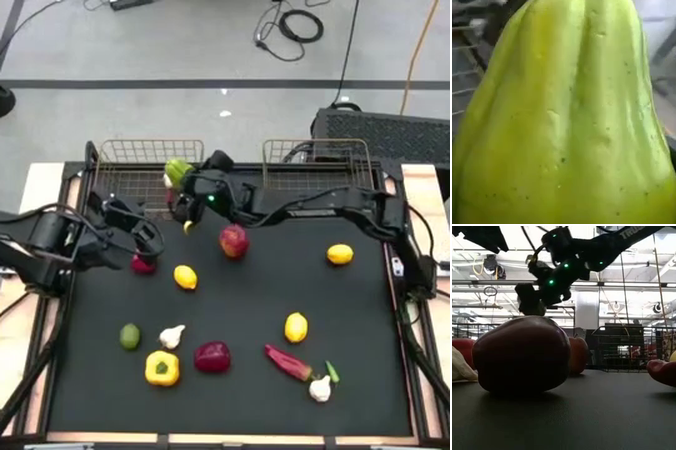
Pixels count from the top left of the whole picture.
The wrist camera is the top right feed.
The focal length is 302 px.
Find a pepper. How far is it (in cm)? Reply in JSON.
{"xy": [565, 112], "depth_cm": 7.3}
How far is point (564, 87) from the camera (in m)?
0.074
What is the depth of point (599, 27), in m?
0.077
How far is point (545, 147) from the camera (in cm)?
7.0
